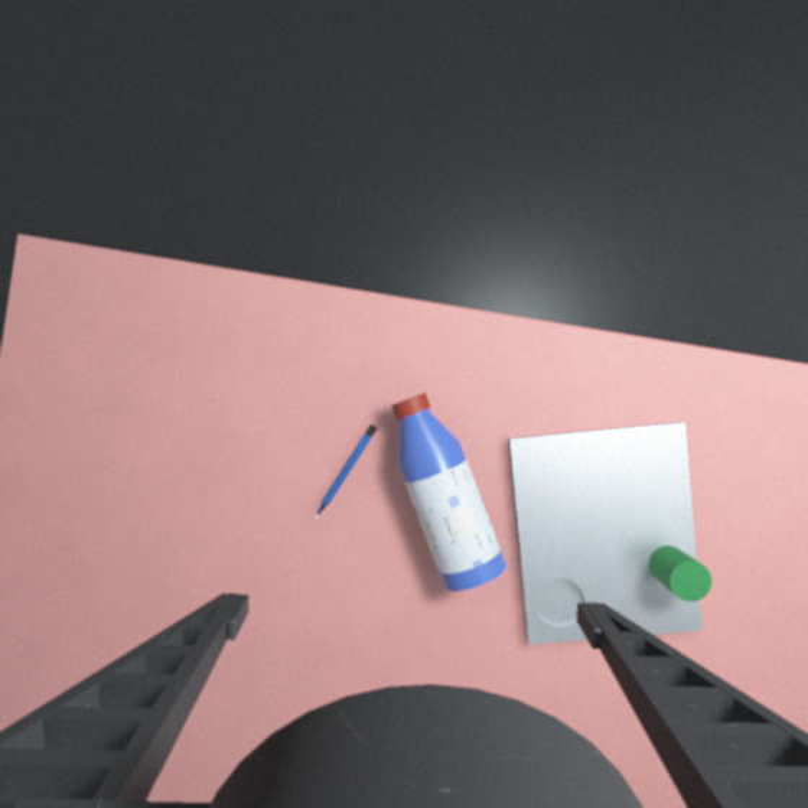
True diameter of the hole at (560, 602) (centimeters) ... 4.1 centimeters
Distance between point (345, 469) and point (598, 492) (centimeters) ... 21.3 centimeters
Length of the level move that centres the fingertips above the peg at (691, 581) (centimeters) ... 22.6 centimeters
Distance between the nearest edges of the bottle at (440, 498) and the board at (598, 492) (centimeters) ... 1.7 centimeters
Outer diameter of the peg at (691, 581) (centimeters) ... 3.2 centimeters
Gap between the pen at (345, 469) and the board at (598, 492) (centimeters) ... 11.2 centimeters
